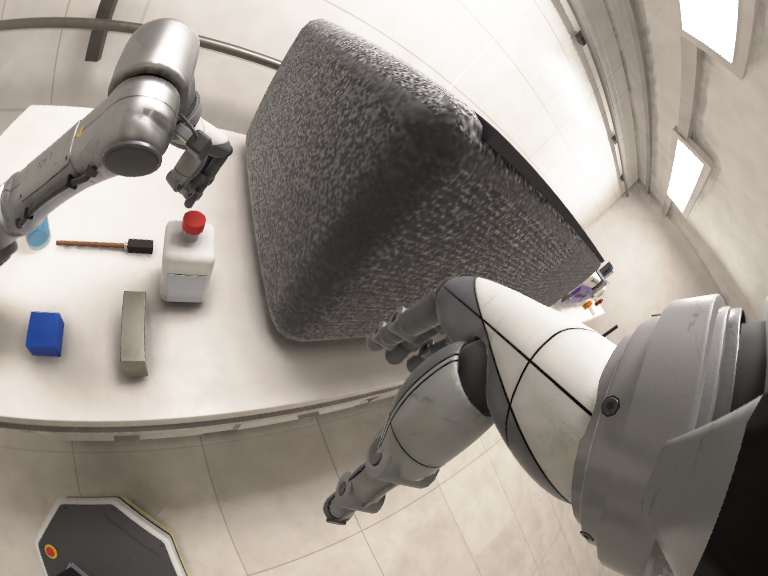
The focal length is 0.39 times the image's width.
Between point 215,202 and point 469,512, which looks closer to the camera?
point 215,202

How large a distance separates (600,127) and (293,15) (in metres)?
3.62

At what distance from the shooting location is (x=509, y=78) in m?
1.84

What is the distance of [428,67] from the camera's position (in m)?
1.62

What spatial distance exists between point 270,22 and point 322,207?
1537 millimetres

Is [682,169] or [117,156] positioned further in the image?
[682,169]

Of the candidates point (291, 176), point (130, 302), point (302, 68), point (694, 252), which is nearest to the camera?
point (130, 302)

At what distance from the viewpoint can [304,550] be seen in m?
0.91

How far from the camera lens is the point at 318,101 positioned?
433mm

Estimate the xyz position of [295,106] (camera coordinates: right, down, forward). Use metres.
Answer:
(-0.179, -0.368, 0.508)

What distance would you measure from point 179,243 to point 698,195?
4.78 m

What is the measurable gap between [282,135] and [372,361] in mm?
529

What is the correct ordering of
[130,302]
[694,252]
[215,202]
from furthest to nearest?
[694,252] > [215,202] > [130,302]

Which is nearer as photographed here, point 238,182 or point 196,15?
point 238,182

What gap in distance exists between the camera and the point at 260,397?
0.45m

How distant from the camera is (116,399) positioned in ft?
0.96

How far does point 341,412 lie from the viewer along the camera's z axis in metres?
1.50

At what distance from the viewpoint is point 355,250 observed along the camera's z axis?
375 mm

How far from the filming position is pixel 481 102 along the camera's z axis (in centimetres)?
200.3

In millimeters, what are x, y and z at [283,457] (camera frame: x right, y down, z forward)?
(-461, 778, 1163)

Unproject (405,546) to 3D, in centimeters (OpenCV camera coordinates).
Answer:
(11.3, 135.7, 114.8)

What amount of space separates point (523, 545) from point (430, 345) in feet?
8.24

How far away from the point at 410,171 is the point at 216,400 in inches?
17.19
